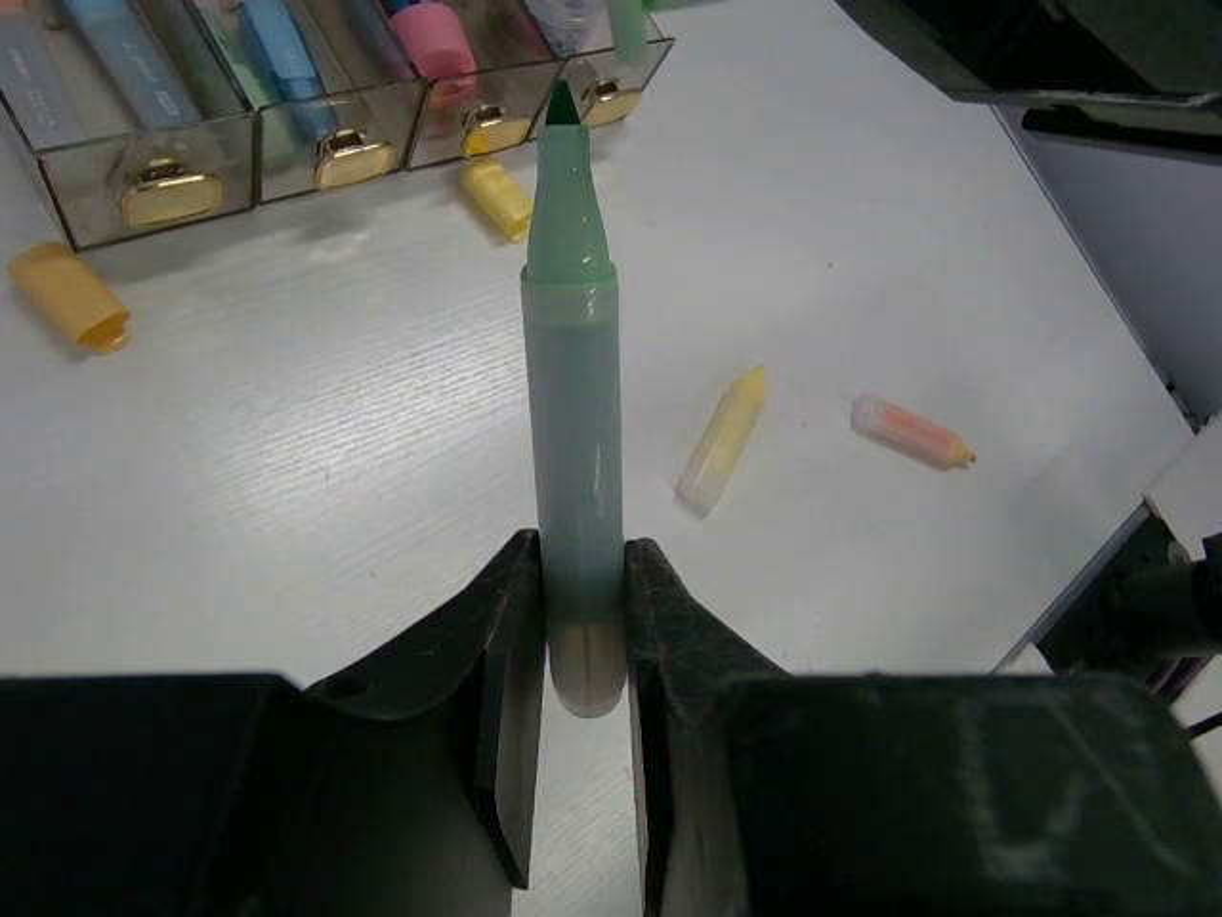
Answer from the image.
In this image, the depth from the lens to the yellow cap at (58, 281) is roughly twenty-nine centimetres.
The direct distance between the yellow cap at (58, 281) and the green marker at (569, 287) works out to twenty-nine centimetres.
